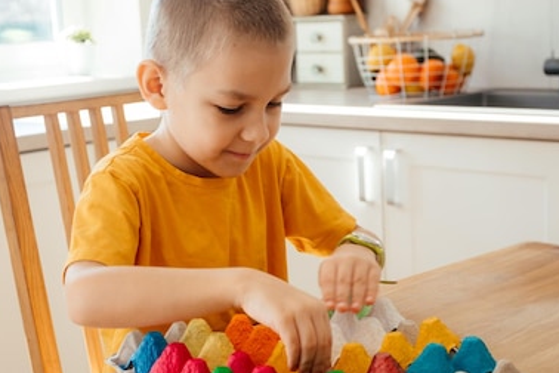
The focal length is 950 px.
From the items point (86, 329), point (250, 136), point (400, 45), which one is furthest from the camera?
point (400, 45)

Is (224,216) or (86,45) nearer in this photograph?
(224,216)

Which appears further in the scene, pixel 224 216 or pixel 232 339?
pixel 224 216

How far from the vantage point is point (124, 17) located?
304 cm

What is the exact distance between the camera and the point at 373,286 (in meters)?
0.91

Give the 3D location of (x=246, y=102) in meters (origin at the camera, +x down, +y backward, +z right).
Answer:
(-0.09, -1.02, -0.04)

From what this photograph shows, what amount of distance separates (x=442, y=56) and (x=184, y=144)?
5.78 ft

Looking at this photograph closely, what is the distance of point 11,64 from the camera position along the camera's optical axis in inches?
116

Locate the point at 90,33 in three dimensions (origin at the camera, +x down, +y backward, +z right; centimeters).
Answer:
(-48, -301, -59)

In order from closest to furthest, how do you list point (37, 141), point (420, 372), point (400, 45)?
point (420, 372) → point (37, 141) → point (400, 45)

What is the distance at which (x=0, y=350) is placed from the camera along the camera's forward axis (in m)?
2.04

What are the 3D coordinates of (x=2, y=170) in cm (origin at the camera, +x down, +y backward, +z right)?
(-2, -115, -34)

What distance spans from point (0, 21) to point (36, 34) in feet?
0.44

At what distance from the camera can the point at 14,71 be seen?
9.69 feet

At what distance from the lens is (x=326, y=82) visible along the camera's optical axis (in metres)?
2.91

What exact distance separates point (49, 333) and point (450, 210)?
124 cm

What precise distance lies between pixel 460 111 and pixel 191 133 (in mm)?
1202

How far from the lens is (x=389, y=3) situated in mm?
2897

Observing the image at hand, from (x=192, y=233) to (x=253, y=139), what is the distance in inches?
8.5

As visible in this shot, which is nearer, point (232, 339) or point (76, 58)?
point (232, 339)

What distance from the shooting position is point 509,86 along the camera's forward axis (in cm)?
266

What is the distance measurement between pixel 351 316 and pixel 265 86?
0.90ft

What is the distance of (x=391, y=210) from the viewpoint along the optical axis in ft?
7.55
